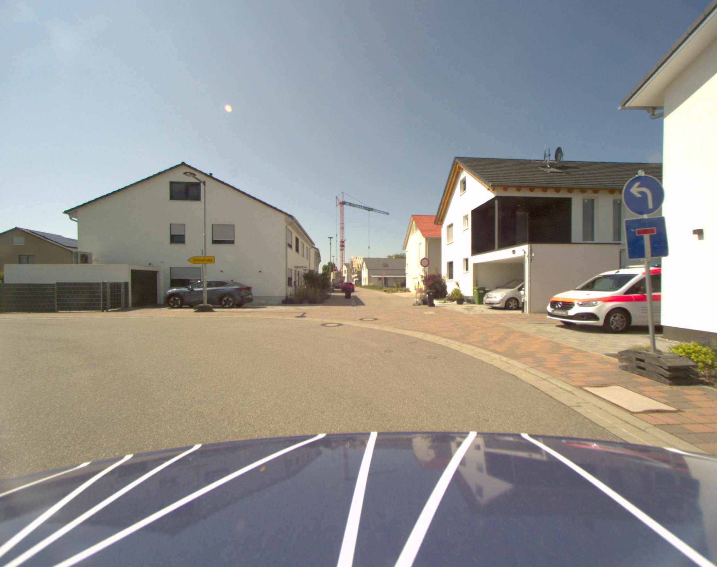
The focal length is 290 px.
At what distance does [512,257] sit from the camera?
44.1 feet

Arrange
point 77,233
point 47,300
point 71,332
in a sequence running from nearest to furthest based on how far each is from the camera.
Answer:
point 71,332
point 47,300
point 77,233

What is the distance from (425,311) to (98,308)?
639 inches

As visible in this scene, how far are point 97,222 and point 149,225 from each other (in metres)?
3.12

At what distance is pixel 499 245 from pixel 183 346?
1442cm

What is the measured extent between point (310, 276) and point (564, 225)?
62.7 feet

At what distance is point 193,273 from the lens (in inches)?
787

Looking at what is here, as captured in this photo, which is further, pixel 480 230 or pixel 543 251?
pixel 480 230

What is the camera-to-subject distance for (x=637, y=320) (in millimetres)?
7059

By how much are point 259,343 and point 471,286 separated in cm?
1407

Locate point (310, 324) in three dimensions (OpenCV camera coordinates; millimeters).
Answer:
(-1786, 1588, 11391)

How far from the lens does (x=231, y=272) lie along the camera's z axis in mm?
20030

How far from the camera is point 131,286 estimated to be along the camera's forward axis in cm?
1749

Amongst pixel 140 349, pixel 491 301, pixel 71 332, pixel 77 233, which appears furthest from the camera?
pixel 77 233

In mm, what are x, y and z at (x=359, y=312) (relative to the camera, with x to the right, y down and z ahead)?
(134, 1449, 14949)

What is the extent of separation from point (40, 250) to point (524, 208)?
63487 mm

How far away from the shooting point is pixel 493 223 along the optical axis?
18.1 meters

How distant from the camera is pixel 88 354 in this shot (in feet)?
24.6

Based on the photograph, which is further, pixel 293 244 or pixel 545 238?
pixel 293 244

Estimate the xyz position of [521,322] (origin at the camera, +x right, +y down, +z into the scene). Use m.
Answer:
(6.08, 1.43, 10.48)

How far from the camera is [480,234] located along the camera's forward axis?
18104mm

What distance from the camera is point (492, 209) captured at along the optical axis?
1749cm

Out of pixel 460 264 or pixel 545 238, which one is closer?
pixel 545 238
